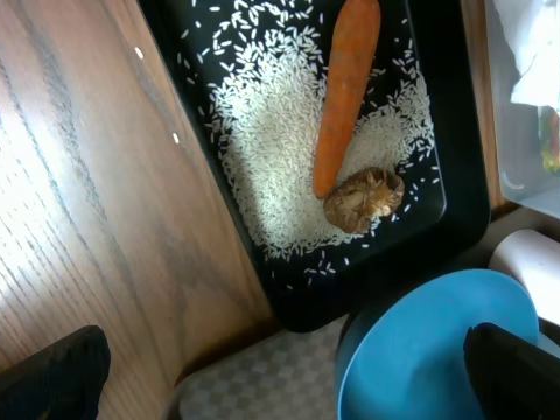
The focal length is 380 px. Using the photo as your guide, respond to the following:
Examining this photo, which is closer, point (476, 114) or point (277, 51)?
point (277, 51)

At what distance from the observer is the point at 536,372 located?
0.229 feet

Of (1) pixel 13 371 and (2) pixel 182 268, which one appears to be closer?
(1) pixel 13 371

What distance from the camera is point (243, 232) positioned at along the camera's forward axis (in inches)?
10.53

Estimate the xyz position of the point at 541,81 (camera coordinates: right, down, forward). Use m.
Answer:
(0.198, -0.098, 0.280)

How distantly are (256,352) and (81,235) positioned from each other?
6.42 inches

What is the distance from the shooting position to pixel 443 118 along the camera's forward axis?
29.0 centimetres

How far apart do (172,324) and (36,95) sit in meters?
0.18

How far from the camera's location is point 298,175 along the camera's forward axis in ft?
0.91

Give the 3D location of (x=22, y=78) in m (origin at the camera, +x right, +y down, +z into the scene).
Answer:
(-0.146, -0.075, 0.217)

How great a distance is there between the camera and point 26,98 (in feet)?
0.72

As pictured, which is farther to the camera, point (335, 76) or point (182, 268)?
point (182, 268)

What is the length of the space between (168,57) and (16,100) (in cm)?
9.0

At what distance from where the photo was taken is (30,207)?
0.779ft

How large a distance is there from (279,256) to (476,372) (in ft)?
0.68

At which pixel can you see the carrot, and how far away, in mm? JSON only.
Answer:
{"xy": [343, 95], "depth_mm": 246}

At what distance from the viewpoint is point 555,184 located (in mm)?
292

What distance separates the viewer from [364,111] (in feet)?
0.91
